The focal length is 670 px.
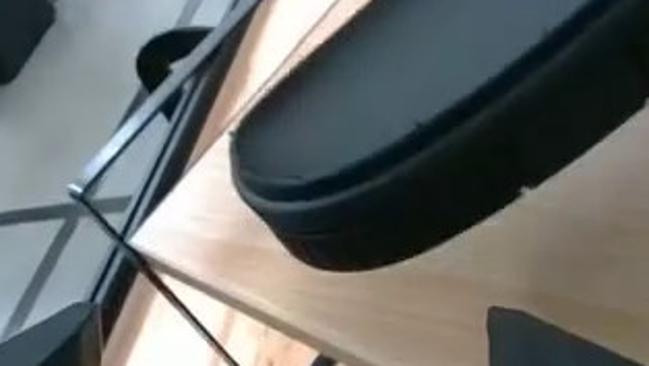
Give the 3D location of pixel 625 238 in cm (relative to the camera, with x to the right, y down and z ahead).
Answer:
(7.4, 1.4, 17.5)

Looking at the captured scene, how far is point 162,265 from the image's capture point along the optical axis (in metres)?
0.241

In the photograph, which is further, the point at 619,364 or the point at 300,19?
the point at 300,19

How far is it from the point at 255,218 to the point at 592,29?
13.4 centimetres

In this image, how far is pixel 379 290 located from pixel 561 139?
0.073 metres

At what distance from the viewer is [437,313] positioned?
0.177 metres

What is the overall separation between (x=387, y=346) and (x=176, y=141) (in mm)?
417

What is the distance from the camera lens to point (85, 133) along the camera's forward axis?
8.929 ft

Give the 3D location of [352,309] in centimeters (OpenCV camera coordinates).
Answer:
(0.7, 3.5, 18.8)

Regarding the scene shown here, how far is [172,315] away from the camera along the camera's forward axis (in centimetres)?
42.9

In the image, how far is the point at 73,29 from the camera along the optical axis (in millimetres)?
3612

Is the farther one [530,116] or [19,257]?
[19,257]

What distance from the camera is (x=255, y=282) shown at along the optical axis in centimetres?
21.0

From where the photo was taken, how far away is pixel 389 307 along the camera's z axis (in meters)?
0.184

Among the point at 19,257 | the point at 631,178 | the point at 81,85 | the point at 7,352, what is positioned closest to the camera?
the point at 7,352

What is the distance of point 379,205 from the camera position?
144 mm

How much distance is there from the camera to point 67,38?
3.546m

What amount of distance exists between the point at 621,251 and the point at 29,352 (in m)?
0.145

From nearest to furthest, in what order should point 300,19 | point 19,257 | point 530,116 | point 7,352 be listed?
1. point 7,352
2. point 530,116
3. point 300,19
4. point 19,257

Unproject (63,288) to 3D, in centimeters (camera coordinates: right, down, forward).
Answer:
(-82.8, 33.3, 202.3)

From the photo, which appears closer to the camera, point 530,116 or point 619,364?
point 619,364

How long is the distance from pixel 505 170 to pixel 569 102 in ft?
0.056

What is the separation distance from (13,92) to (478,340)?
364.4 cm
